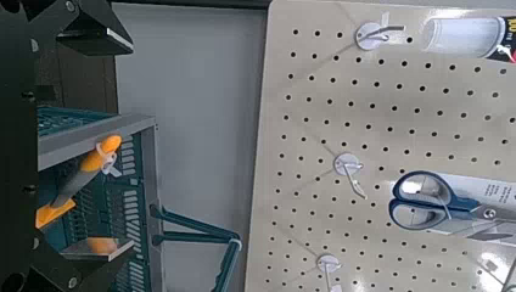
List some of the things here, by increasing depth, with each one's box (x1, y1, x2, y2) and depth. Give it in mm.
orange-handled tool: [35, 135, 122, 229], 221 mm
white adhesive hook: [96, 142, 122, 178], 227 mm
blue-handled scissors: [389, 170, 516, 230], 294 mm
white adhesive hook: [355, 12, 405, 51], 335 mm
beige pegboard: [246, 1, 516, 292], 373 mm
white adhesive hook: [333, 153, 366, 200], 384 mm
white adhesive hook: [316, 254, 342, 292], 432 mm

